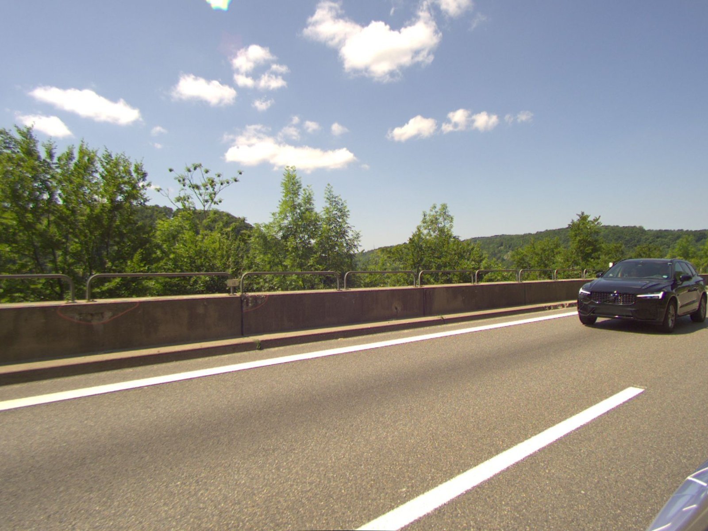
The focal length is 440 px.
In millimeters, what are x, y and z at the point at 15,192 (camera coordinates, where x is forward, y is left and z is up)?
(10516, 8201, 1701)

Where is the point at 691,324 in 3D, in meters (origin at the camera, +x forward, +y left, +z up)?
(10.80, -8.20, -1.37)

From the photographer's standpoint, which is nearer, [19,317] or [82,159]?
[19,317]

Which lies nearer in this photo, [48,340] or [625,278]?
[48,340]

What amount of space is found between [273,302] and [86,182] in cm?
683

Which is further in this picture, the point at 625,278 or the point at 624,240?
the point at 624,240

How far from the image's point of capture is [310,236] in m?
16.9

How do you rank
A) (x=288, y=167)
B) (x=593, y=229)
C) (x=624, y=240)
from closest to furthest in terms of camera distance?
(x=288, y=167) → (x=593, y=229) → (x=624, y=240)

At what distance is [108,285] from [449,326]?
8122mm

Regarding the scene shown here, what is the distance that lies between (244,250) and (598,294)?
12900 mm

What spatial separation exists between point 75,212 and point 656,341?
13.3 meters

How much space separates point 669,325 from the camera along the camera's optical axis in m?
9.75

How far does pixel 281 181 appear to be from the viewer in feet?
53.0

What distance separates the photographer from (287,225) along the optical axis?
1647 cm

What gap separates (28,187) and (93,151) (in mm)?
1893

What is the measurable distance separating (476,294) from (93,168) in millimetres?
10934

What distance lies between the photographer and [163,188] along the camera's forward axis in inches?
815

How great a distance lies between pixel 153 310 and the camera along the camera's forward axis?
6932 millimetres

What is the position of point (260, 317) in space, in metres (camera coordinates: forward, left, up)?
(8.16, 1.74, -0.92)

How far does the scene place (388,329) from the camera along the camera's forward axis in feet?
30.9

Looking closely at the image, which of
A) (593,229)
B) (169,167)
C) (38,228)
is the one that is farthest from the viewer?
(593,229)

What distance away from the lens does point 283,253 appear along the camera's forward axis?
692 inches

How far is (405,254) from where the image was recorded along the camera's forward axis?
2371cm
